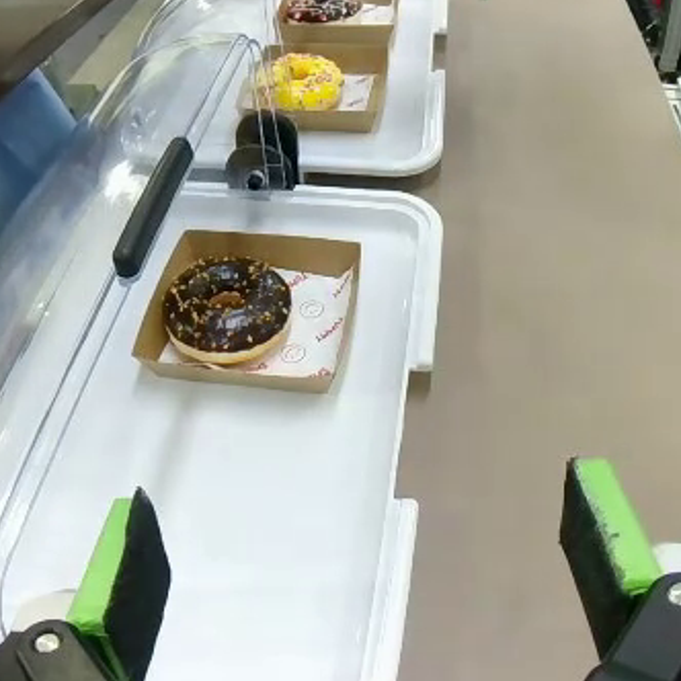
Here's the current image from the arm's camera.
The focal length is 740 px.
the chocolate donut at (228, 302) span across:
0.096 metres
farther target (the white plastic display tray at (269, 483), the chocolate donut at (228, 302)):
The chocolate donut
